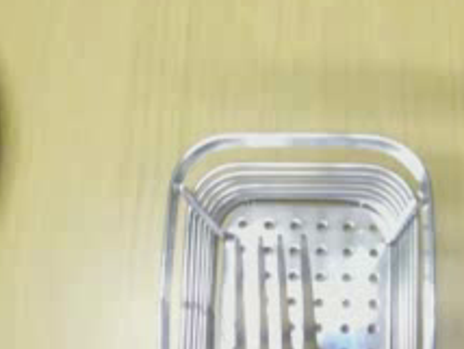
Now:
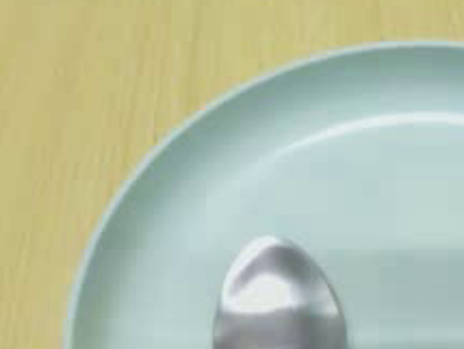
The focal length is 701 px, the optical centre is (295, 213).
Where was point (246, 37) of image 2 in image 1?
out of view
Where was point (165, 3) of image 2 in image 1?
out of view
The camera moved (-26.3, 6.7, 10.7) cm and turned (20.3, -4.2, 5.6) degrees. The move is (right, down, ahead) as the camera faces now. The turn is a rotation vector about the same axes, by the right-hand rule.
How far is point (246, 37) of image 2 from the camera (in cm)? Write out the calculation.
Match in image 1: out of view, so can't triangulate
Depth ≈ 29.7 cm
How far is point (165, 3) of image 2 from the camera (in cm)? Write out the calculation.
Match in image 1: out of view, so can't triangulate
Depth ≈ 31.9 cm
